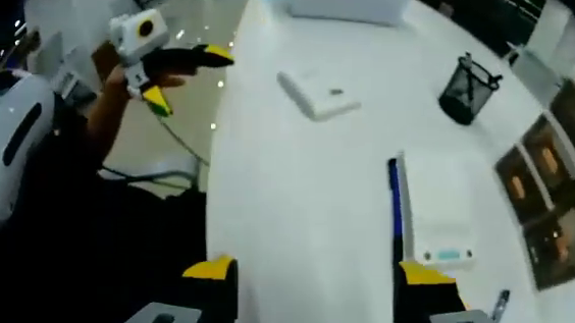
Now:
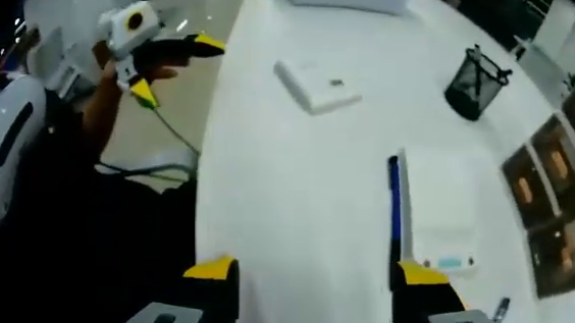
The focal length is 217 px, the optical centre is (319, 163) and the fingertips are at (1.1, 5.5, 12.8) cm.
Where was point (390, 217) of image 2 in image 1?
[391, 215]
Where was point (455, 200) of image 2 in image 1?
[450, 197]
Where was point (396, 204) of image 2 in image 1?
[396, 203]
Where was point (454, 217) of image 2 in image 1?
[450, 213]
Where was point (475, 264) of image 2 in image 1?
[473, 256]
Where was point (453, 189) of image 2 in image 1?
[448, 187]
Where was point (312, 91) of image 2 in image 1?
[315, 99]
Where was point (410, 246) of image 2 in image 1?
[411, 243]
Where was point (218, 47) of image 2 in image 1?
[227, 57]
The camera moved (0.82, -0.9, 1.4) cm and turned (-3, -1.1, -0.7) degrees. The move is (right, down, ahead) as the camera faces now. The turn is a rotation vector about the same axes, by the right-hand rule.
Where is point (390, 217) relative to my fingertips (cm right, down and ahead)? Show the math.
Same point in image 1: (391, 215)
Lens distortion: small
With the camera's turn undone = (391, 215) rotated by (3, 1.1, 0.7) degrees = (394, 204)
Disparity in y = 204 - 217 = -13 px
Pixels from centre = 204 - 163 = 41 px
Depth = (focal length * move down - pixels from centre * move ahead) / disparity = (217 * (-0.9) - 41 * 1.4) / (-13) = (-195.3 - 57.4) / (-13) = -252.7 / (-13) = 19.4 cm
Right of the camera: about 6.8 cm
Down from the camera: about 5.2 cm
Offset = (right, down, depth) - fingertips = (6.8, 5.2, 19.4) - (1.1, 5.5, 12.8) = (5.7, -0.3, 6.6) cm
Would closing now pinch that exact spot? no
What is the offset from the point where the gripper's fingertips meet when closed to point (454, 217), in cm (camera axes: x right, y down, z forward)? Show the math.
Same point in image 1: (450, 213)
Lens distortion: large, but it has little effect on this depth
With the camera's turn undone = (450, 213) rotated by (3, 1.1, 0.7) degrees = (454, 203)
Disparity in y = 203 - 217 = -14 px
Pixels from centre = 203 - 163 = 40 px
Depth = (focal length * move down - pixels from centre * move ahead) / disparity = (217 * (-0.9) - 40 * 1.4) / (-14) = (-195.3 - 56) / (-14) = -251.3 / (-14) = 17.9 cm
Right of the camera: about 13.3 cm
Down from the camera: about 5.4 cm
Offset = (right, down, depth) - fingertips = (13.3, 5.4, 17.9) - (1.1, 5.5, 12.8) = (12.2, -0.1, 5.1) cm
Would closing now pinch that exact spot? no
